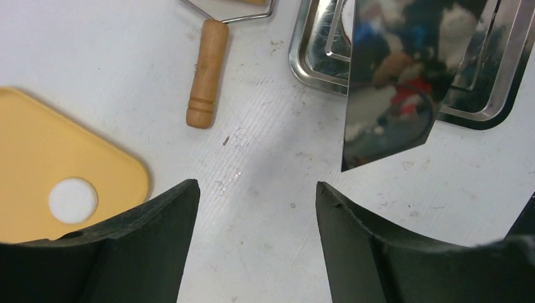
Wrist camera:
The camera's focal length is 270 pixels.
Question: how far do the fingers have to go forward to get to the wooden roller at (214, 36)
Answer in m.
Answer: 0.196 meters forward.

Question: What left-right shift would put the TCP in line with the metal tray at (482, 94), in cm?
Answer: Best guess: 25.4 centimeters to the right.

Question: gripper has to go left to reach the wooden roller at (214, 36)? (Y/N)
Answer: Y

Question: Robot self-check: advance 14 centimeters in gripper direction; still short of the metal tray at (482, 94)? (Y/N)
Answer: Y

